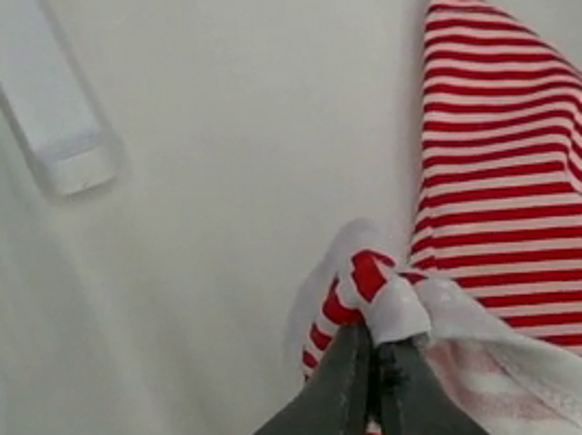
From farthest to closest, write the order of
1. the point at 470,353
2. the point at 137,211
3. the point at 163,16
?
the point at 163,16, the point at 137,211, the point at 470,353

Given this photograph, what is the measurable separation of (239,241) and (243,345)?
0.045 m

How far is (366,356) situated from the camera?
13.4cm

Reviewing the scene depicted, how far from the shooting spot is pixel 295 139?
386 millimetres

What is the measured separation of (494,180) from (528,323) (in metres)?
0.064

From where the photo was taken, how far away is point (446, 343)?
0.153m

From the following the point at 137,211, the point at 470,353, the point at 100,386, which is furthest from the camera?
the point at 137,211

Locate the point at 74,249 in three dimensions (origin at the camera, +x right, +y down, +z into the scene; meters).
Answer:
(-0.087, 0.014, 0.355)

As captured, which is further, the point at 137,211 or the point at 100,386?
the point at 137,211

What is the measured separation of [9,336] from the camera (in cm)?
33.9

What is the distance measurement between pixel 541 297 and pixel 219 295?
0.136m

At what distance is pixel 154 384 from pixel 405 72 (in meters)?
0.187

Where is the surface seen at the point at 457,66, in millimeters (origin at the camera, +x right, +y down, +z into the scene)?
(79, -71, 394)

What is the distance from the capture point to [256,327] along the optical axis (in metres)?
0.352

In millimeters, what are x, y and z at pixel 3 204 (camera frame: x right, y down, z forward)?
(-116, -5, 359)

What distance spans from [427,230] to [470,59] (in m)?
0.089

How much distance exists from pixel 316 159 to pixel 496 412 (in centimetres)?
23.6

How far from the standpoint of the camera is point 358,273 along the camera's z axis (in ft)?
0.498

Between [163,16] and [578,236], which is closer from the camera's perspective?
[578,236]

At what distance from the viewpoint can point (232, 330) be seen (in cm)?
35.0

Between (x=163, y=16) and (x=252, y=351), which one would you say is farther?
(x=163, y=16)

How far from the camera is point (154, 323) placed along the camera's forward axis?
34.8 cm

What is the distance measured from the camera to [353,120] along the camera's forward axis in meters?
0.394
